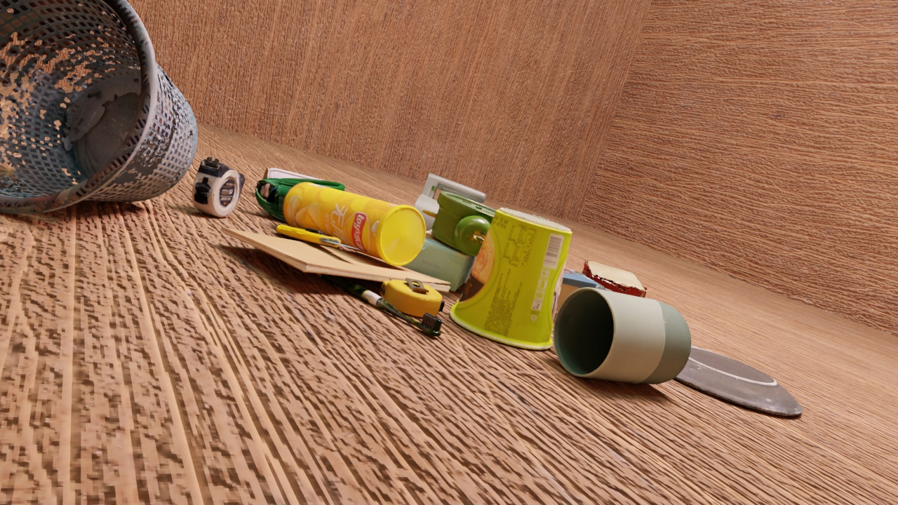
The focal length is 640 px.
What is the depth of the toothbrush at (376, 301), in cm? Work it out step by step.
Edge pixels: (322, 276), (440, 327)
Actual span across the line of sight: about 12.5 cm
Span in the image = sqrt((440 - 322)^2 + (327 - 276)^2) = 129 px
Distance from the camera = focal length * actual span / span in the image = 640 * 12.5 / 129 = 62.0 cm
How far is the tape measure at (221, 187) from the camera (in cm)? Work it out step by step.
Edge pixels: (225, 164), (208, 214)
Actual span across the line of sight: about 6.7 cm
Span in the image = sqrt((225 - 208)^2 + (214 - 164)^2) = 53 px
Distance from the camera = focal length * actual span / span in the image = 640 * 6.7 / 53 = 80.9 cm
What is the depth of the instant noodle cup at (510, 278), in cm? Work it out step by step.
Edge pixels: (530, 214), (497, 341)
Actual span across the line of sight: about 13.6 cm
Span in the image = sqrt((530 - 497)^2 + (341 - 214)^2) = 131 px
Distance from the camera = focal length * actual span / span in the image = 640 * 13.6 / 131 = 66.4 cm
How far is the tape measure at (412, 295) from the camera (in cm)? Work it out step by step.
Edge pixels: (381, 287), (442, 306)
Actual span across the line of sight: about 6.5 cm
Span in the image = sqrt((442 - 381)^2 + (306 - 287)^2) = 64 px
Distance from the camera = focal length * actual span / span in the image = 640 * 6.5 / 64 = 65.0 cm
